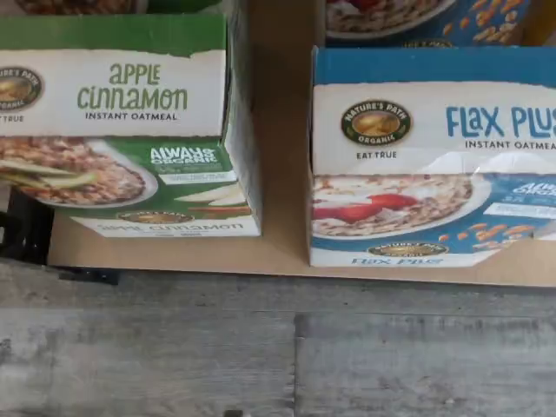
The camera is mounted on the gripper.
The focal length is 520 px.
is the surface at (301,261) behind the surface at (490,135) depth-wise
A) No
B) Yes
B)
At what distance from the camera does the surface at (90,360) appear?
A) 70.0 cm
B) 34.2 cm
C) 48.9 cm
C)
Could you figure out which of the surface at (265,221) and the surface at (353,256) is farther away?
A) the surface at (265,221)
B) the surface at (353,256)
A)
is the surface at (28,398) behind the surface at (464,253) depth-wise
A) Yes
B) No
A)
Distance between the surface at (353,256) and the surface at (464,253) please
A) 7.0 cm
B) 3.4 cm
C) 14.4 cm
A)
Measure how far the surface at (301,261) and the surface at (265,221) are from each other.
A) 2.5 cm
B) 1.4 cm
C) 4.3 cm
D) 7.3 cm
C)
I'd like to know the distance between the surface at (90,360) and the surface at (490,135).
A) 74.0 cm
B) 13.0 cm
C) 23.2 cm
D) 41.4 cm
D)
